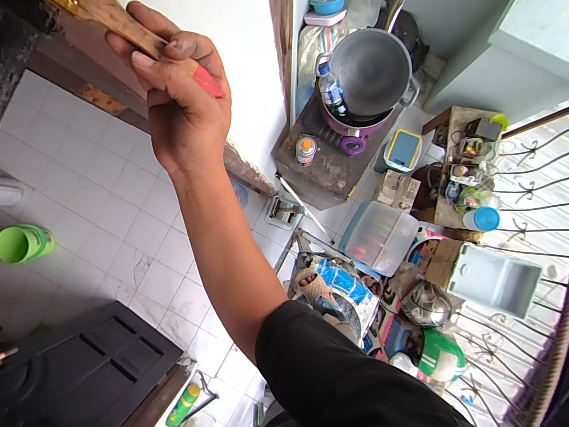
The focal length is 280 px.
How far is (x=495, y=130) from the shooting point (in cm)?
175.7

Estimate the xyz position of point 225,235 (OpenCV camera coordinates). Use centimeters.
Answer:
(-6.1, 2.3, 28.4)

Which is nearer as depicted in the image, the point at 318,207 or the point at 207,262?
the point at 207,262

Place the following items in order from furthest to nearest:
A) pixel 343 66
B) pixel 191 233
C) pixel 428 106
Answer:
pixel 428 106, pixel 343 66, pixel 191 233

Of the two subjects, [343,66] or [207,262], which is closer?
[207,262]

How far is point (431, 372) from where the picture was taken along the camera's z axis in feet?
5.561

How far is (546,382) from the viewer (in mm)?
1685

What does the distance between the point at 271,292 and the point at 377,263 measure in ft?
5.359

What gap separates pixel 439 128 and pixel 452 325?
4.575 feet

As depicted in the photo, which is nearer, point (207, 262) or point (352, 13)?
point (207, 262)

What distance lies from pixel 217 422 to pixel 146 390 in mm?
916

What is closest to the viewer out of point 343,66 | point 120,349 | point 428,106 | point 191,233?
point 191,233

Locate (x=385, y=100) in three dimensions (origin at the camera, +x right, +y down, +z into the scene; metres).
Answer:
(0.328, -0.365, 0.895)

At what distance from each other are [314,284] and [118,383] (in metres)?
1.474

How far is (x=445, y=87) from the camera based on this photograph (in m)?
1.862

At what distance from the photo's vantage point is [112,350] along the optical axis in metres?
1.791

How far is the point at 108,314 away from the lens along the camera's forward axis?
6.708 feet

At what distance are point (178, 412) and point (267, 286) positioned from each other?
2535 mm

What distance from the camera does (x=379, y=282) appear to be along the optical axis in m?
2.082

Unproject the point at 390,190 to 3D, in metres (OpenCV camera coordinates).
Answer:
(0.728, -0.160, 1.904)

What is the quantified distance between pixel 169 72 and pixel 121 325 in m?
2.306

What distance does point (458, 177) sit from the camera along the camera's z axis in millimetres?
1769

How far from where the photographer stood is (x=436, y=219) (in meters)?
1.919
